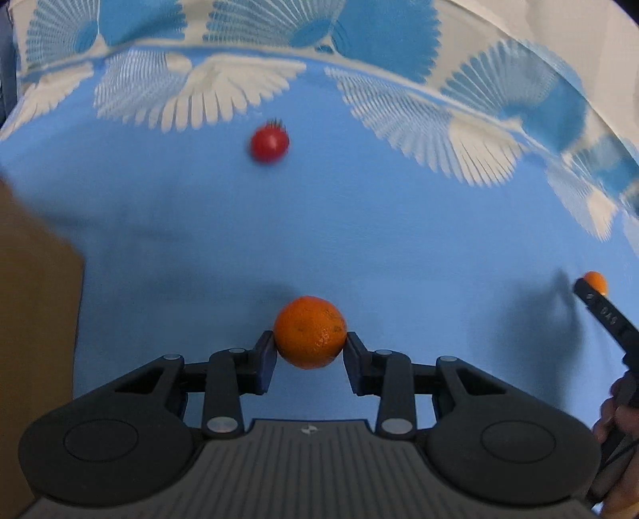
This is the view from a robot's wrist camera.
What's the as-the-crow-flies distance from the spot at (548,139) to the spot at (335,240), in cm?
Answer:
42.1 centimeters
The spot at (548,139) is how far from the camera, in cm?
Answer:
32.9 centimeters
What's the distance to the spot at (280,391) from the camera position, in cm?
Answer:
17.4 centimeters
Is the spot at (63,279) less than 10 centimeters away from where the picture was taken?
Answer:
No
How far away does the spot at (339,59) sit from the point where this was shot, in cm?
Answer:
28.8 centimeters
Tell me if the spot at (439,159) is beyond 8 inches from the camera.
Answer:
Yes
